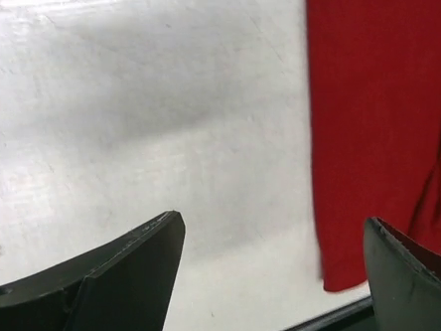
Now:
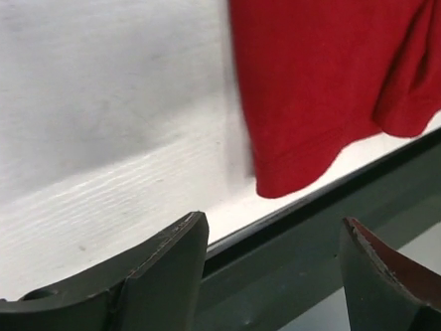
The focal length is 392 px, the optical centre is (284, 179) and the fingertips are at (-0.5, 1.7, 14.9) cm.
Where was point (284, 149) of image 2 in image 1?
[343, 246]
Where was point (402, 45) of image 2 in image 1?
[422, 195]
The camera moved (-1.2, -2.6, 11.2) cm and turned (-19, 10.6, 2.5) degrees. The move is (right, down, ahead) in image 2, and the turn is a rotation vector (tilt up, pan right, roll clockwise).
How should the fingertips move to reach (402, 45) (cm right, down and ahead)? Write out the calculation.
In image 1: (422, 195)
Lens distortion: small
Without the rotation = (422, 195) rotated by (19, -10.6, -2.5) degrees = (346, 59)
Shift in x = 346 - 402 = -56 px
Pixels from centre = 346 - 284 = 62 px
Depth = (focal length × move right - pixels from centre × move ahead) / shift = (392 × (-1.2) - 62 × 11.2) / (-56) = (-470.4 - 694.4) / (-56) = -1164.8 / (-56) = 20.8 cm
Right of the camera = (x - centre x) × depth / focal length = (402 - 284) × 20.8 / 392 = 6.3 cm
Down from the camera = (y - centre y) × depth / focal length = (45 - 179) × 20.8 / 392 = -7.1 cm
Offset = (right, down, depth) - fingertips = (6.3, -7.1, 20.8) - (-0.5, 1.7, 14.9) = (6.8, -8.8, 5.9) cm
Between the fingers? no
